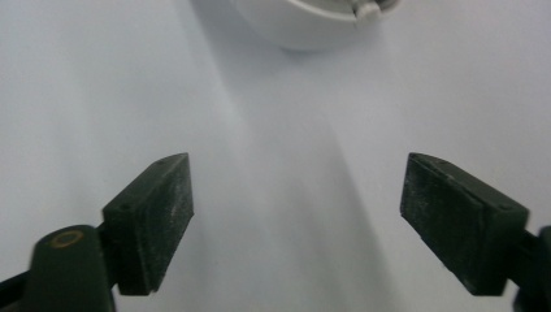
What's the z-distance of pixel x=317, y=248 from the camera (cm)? 13.5 cm.
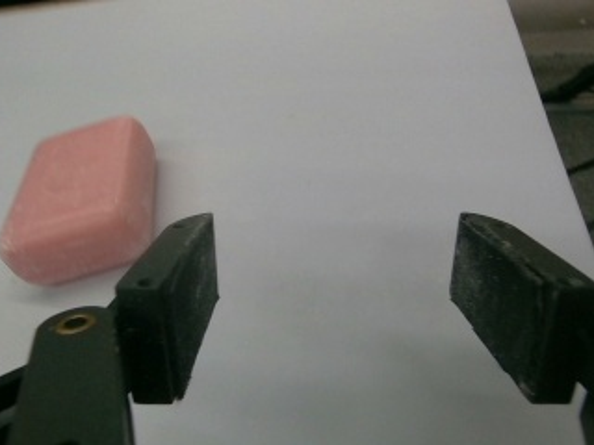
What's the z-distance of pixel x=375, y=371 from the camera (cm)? 11.9 cm.
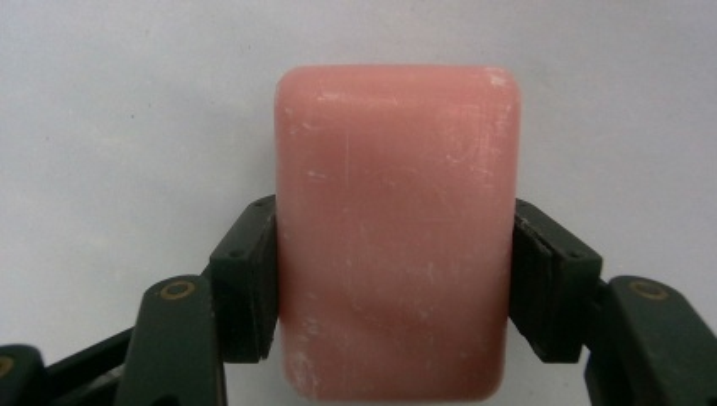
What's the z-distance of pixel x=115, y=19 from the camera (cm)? 10.0 cm.
